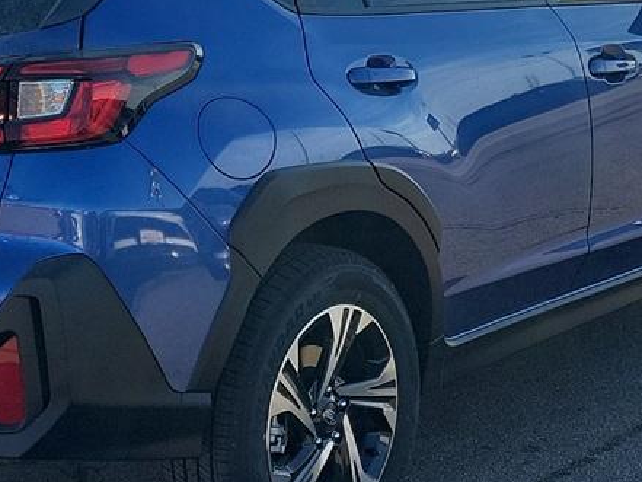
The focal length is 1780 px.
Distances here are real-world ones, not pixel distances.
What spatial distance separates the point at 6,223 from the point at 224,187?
471mm

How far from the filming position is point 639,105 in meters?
5.01

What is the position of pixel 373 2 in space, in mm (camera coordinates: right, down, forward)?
(127, -576, 4282)

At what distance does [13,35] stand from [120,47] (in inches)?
8.6

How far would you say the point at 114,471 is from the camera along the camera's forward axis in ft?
15.5

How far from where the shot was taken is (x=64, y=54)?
3.55 m

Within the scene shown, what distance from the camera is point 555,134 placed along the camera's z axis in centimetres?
467

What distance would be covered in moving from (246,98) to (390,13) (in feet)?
2.11

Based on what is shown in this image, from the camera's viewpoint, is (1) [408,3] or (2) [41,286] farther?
(1) [408,3]

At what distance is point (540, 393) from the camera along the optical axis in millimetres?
5425

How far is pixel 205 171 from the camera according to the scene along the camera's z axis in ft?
12.0

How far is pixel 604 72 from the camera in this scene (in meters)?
4.85

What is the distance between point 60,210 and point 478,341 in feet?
4.72

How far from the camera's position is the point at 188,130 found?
12.0ft

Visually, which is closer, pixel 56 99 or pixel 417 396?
pixel 56 99

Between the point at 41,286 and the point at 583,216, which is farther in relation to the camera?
the point at 583,216

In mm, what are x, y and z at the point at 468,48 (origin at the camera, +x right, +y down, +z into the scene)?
(365, -477, 4423)

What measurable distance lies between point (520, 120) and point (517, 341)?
23.5 inches

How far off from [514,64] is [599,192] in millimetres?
545

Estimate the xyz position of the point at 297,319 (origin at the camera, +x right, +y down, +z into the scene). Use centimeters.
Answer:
(-5, 17, 387)

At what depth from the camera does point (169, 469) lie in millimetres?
3874
